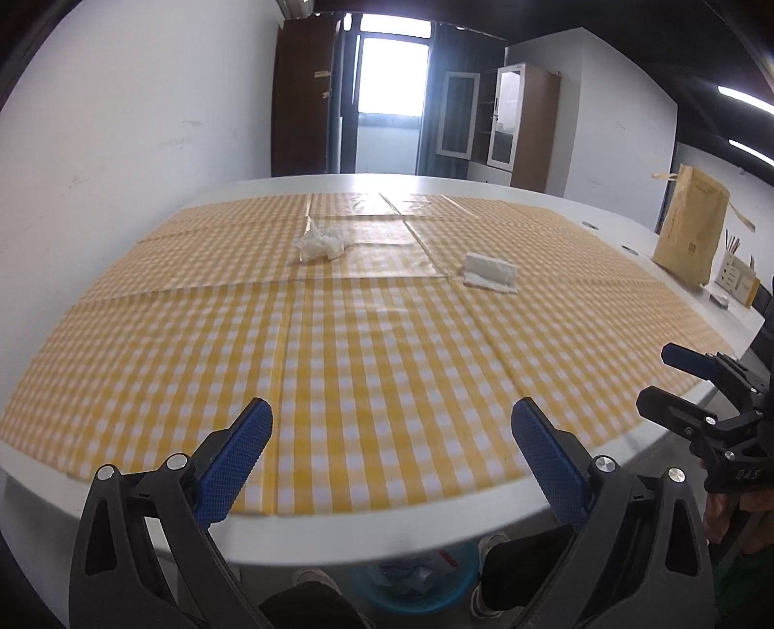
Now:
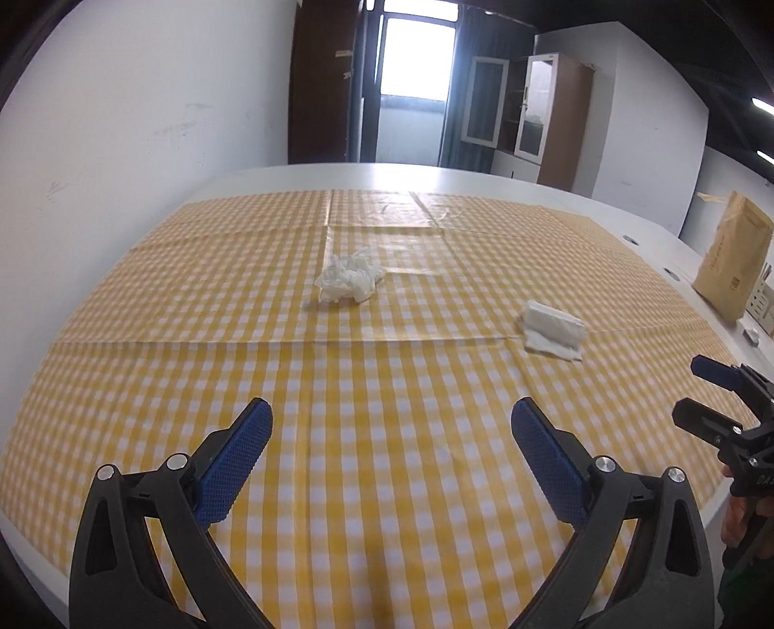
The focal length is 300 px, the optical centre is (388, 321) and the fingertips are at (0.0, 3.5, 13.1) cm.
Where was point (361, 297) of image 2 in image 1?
[333, 254]
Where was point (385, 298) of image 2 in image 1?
[352, 257]
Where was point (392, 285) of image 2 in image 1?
[358, 250]
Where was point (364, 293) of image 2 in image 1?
[335, 252]
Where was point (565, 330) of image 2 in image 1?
[499, 270]
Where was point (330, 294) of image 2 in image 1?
[308, 253]
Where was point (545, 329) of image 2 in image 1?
[482, 271]
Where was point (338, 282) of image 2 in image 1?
[314, 241]
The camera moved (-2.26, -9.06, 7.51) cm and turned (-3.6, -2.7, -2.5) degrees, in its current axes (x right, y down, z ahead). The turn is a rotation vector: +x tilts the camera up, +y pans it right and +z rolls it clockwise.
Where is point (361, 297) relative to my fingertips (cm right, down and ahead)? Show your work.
Same point in image 1: (333, 254)
Lens distortion: small
Corrected for the turn = (333, 254) rotated by (3.6, 2.7, 2.5) degrees = (350, 232)
Shift in y = 232 - 297 = -65 px
Pixels from centre = 232 - 321 = -89 px
Depth = (focal length × move down - pixels from centre × move ahead) / shift = (300 × (-9.06) - (-89) × 7.51) / (-65) = (-2718 - (-668.39)) / (-65) = -2049.61 / (-65) = 31.5 cm
Right of the camera = (x - centre x) × depth / focal length = (361 - 388) × 31.5 / 300 = -2.8 cm
Down from the camera = (y - centre y) × depth / focal length = (297 - 321) × 31.5 / 300 = -2.5 cm
Offset = (right, down, depth) - fingertips = (-2.8, -2.5, 31.5) - (0.0, 3.5, 13.1) = (-2.8, -6.0, 18.4) cm
Between the fingers? no
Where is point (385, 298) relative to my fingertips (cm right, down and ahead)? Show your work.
Same point in image 1: (352, 257)
Lens distortion: small
Corrected for the turn = (352, 257) rotated by (3.6, 2.7, 2.5) degrees = (369, 236)
Shift in y = 236 - 298 = -62 px
Pixels from centre = 236 - 321 = -85 px
Depth = (focal length × move down - pixels from centre × move ahead) / shift = (300 × (-9.06) - (-85) × 7.51) / (-62) = (-2718 - (-638.35)) / (-62) = -2079.65 / (-62) = 33.5 cm
Right of the camera = (x - centre x) × depth / focal length = (385 - 388) × 33.5 / 300 = -0.3 cm
Down from the camera = (y - centre y) × depth / focal length = (298 - 321) × 33.5 / 300 = -2.6 cm
Offset = (right, down, depth) - fingertips = (-0.3, -2.6, 33.5) - (0.0, 3.5, 13.1) = (-0.3, -6.1, 20.4) cm
Between the fingers? no
